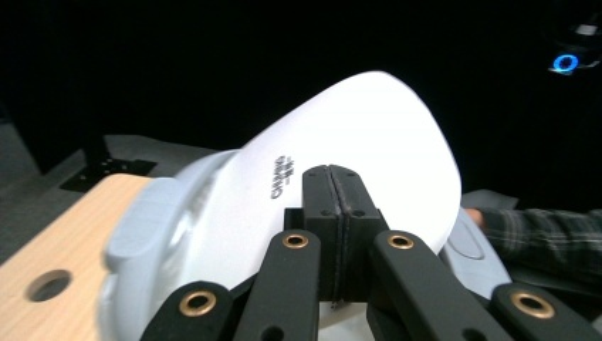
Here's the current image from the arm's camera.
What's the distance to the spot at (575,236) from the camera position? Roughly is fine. It's 41 centimeters away.
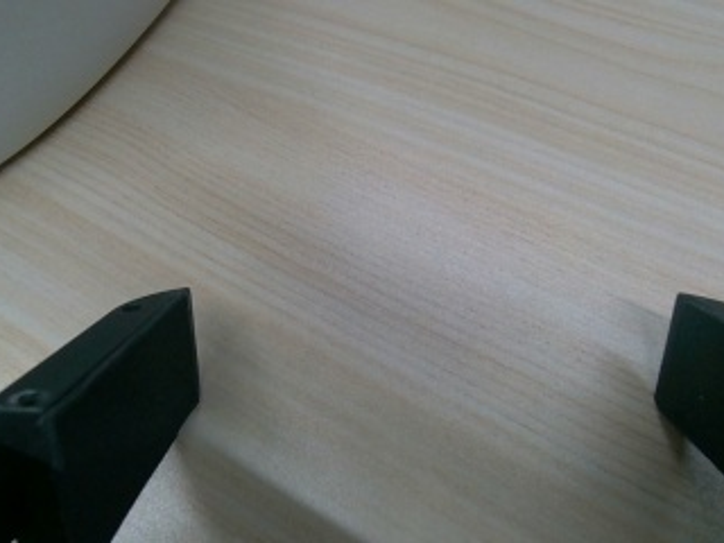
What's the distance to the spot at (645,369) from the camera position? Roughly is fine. It's 10 centimeters away.
